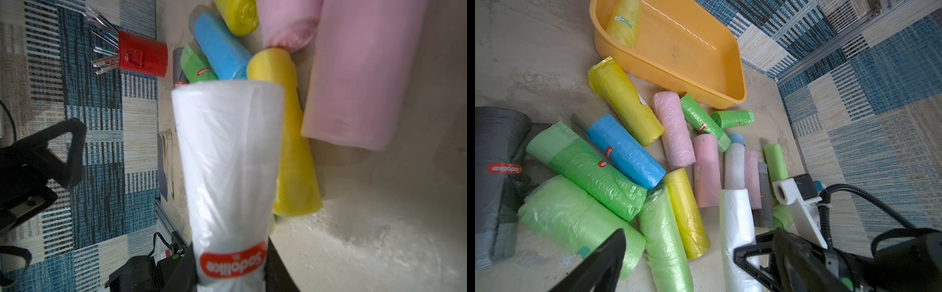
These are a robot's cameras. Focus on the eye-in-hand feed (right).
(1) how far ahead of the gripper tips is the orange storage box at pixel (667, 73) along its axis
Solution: 0.247 m
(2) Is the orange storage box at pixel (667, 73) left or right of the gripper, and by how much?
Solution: 0.059 m to the left
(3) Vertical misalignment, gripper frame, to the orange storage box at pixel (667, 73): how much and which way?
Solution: 0.059 m up
